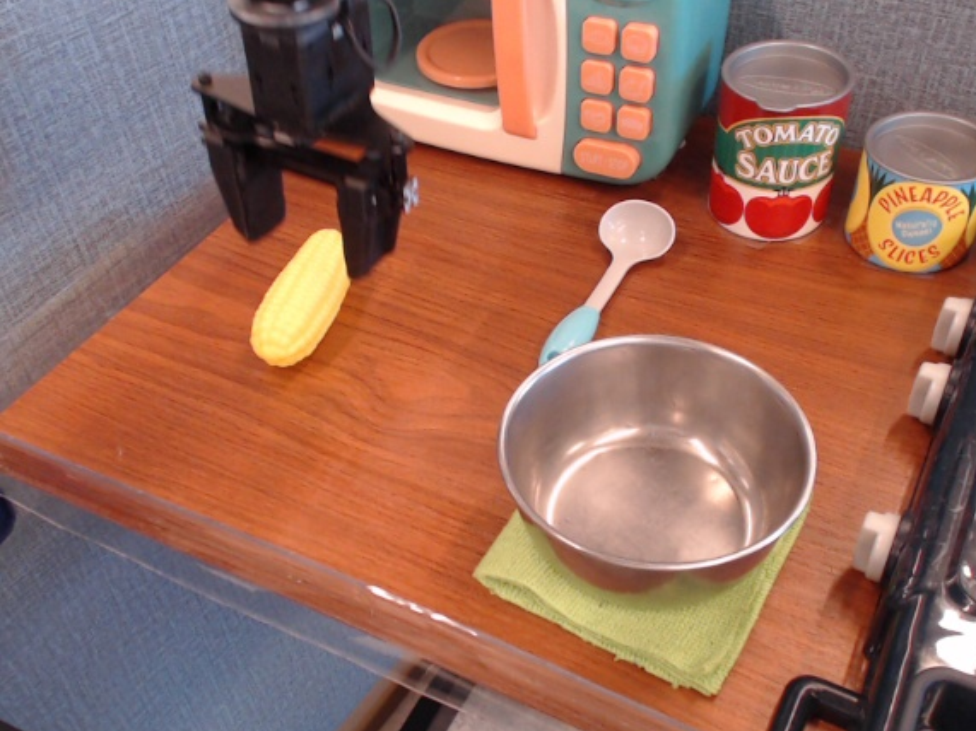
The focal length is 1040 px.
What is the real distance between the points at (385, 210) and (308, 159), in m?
0.038
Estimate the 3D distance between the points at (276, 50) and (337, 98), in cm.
3.3
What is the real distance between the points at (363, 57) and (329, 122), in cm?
3.2
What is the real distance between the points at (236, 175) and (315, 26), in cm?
8.6
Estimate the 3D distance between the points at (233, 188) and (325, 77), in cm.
7.1
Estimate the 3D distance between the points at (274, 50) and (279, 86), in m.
0.014
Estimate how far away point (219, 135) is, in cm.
42.4
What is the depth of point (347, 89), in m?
0.413
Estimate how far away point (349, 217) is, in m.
0.416
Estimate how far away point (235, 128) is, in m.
0.429
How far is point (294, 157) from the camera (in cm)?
42.3
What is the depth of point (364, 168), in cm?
40.7
